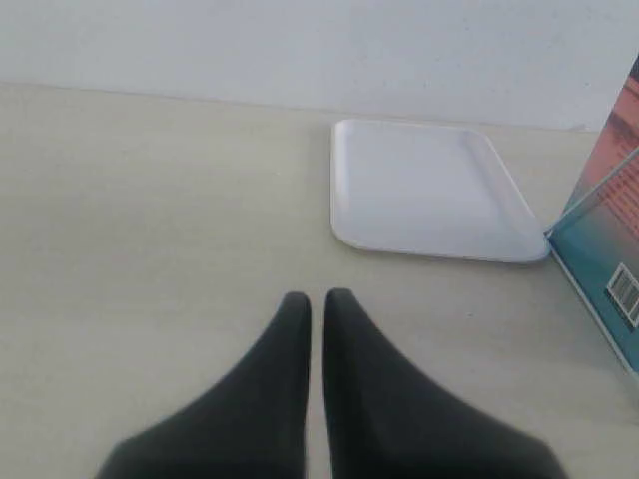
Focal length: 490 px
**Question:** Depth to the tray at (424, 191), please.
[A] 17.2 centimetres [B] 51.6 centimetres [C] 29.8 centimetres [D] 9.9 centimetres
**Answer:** B

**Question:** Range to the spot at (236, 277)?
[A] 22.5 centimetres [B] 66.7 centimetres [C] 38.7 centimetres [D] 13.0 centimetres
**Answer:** C

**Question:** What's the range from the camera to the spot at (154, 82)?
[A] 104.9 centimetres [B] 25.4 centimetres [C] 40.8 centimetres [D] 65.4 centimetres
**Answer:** D

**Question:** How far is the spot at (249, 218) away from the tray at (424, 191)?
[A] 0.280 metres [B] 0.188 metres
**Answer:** B

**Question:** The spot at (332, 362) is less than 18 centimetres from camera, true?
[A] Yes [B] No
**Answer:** A

